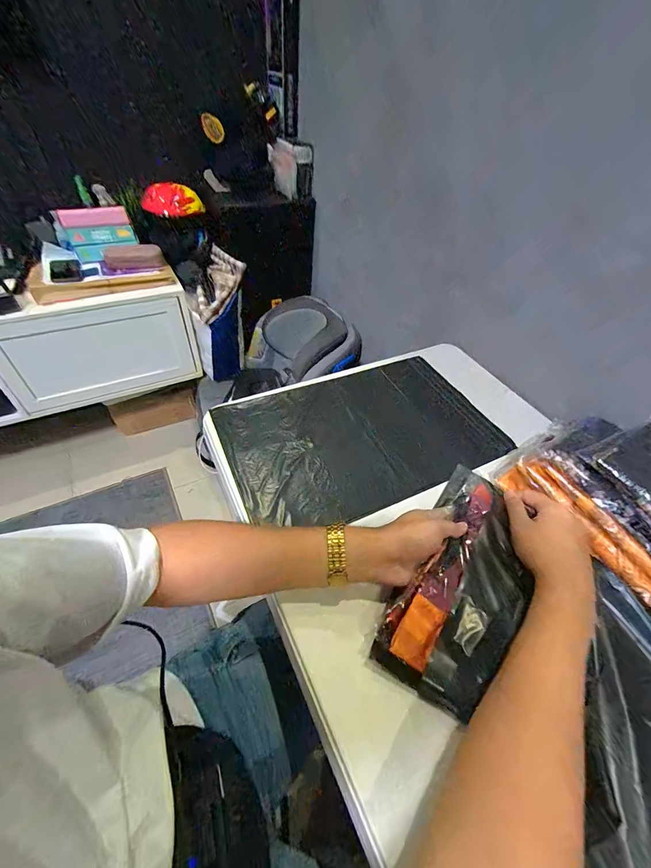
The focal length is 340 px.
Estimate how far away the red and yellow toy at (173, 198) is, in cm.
114.0
